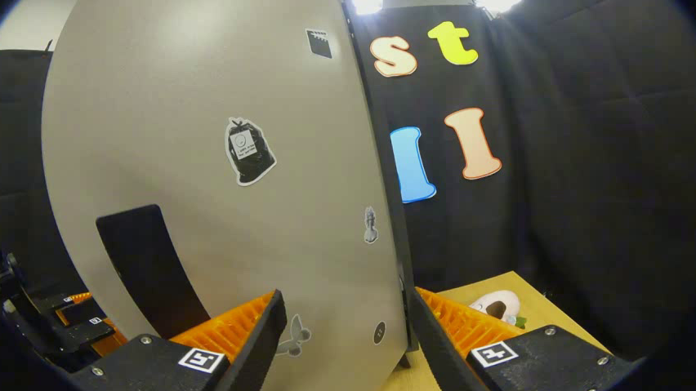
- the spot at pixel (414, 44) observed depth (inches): 37.5
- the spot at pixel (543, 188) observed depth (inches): 31.5
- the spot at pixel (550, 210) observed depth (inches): 30.5
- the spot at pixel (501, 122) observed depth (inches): 35.2
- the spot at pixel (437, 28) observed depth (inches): 37.1
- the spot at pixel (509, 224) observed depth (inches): 35.0
